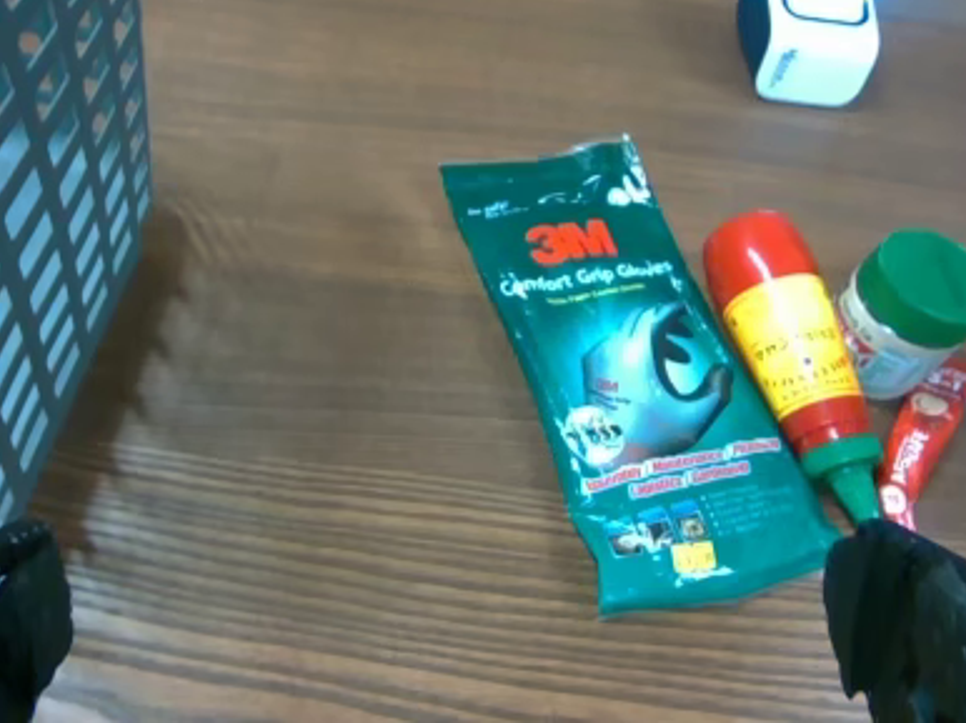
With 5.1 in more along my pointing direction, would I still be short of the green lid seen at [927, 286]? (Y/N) Y
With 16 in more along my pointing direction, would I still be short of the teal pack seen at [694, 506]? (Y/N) N
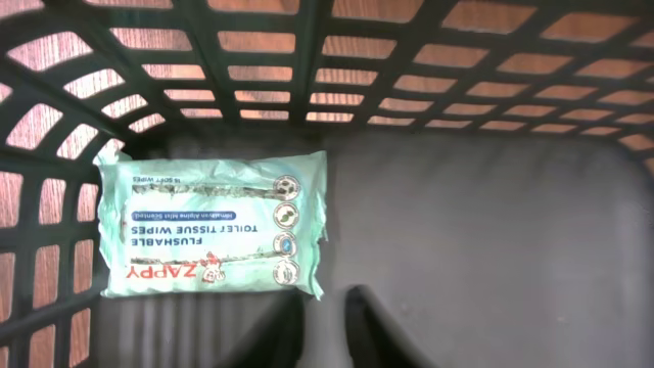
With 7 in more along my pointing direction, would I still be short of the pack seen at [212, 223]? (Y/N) N
